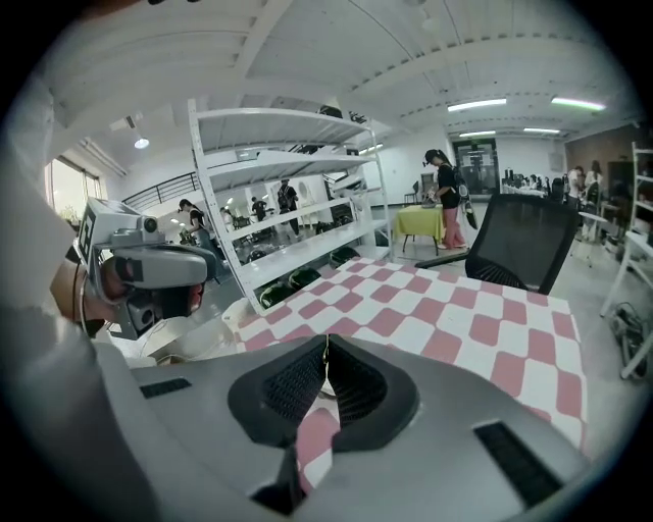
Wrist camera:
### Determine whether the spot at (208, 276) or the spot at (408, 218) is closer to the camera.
The spot at (208, 276).

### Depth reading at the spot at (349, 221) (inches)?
100.6 inches.

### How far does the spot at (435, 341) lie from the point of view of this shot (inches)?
10.1 inches.

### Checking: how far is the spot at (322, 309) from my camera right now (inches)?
17.7 inches.

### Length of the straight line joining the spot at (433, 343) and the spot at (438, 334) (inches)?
1.0 inches.

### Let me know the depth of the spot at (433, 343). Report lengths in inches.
10.0 inches.

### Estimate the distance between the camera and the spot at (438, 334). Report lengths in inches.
10.4 inches.

